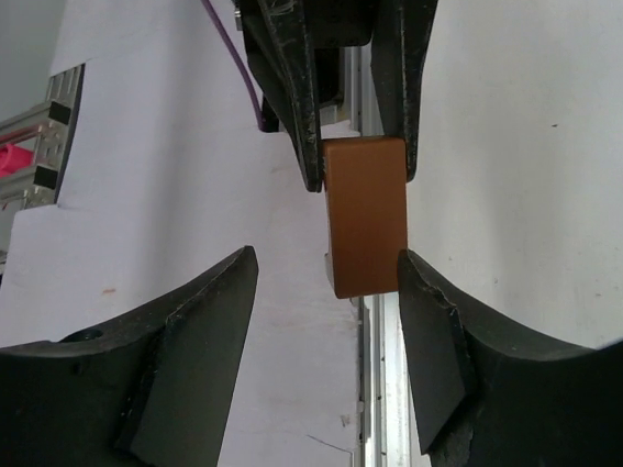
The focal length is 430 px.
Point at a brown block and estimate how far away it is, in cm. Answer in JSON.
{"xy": [365, 167], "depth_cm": 15.7}
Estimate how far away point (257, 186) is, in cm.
45.3
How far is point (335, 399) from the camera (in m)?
0.352
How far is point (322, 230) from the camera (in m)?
0.401
